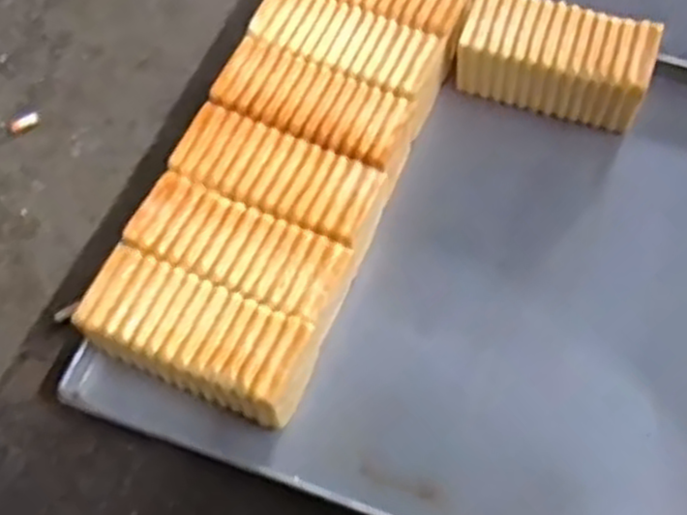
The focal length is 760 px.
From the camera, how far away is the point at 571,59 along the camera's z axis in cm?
75.2

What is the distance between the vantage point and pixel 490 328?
0.733m

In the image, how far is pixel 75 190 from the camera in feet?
2.681

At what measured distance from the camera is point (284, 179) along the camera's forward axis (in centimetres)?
70.7

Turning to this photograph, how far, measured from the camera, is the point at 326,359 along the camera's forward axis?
0.721 metres

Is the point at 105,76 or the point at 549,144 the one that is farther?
the point at 105,76

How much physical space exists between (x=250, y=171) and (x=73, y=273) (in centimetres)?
20.8

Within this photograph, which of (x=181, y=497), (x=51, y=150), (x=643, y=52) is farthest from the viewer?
(x=51, y=150)

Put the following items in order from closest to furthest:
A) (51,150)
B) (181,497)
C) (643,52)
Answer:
(181,497) → (643,52) → (51,150)

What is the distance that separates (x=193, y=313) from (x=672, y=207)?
18.58 inches

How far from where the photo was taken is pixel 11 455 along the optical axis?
0.689 metres

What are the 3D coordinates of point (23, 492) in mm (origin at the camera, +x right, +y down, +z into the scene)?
(-278, 207, 673)

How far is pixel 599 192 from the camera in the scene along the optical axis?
2.476 ft

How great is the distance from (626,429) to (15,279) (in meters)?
0.608

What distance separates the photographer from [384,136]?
28.39 inches

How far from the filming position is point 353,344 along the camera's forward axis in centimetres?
73.0

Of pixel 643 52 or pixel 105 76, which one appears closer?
pixel 643 52

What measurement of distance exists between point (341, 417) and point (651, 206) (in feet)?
1.219

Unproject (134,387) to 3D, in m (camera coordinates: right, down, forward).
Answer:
(-0.184, 0.118, 0.686)

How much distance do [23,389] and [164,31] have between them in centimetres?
42.1

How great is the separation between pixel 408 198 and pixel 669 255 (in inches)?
10.38

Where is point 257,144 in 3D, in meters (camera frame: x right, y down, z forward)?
(-0.077, -0.103, 0.724)

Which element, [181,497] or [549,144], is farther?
[549,144]
